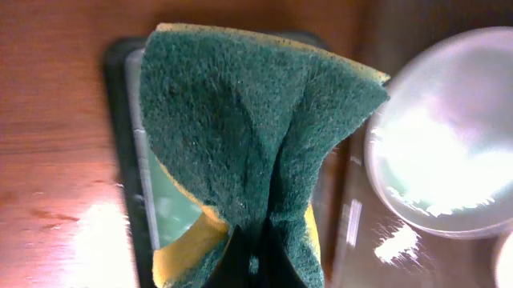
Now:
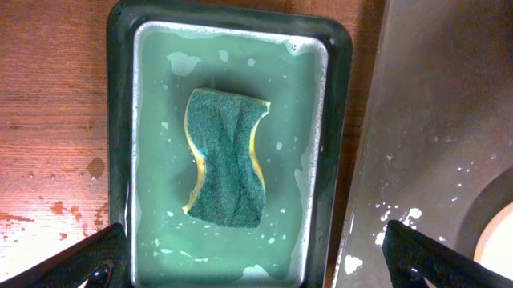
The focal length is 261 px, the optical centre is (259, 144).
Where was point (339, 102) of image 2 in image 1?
hidden
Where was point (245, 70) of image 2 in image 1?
hidden
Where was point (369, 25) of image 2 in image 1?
[360, 19]
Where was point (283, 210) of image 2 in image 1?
hidden
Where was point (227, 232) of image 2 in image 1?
hidden
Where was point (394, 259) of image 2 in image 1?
on the gripper
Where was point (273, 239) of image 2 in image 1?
hidden
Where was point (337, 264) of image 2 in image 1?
[340, 259]
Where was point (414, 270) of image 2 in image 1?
on the gripper
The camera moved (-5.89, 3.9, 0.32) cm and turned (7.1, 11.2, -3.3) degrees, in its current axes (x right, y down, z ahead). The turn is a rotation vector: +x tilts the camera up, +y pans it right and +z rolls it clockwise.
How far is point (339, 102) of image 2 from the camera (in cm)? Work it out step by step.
In image 1: hidden, so can't triangulate
Depth by eye ≈ 23.0 cm
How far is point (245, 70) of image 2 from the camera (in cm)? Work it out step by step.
In image 1: hidden, so can't triangulate
Depth by eye ≈ 23.7 cm
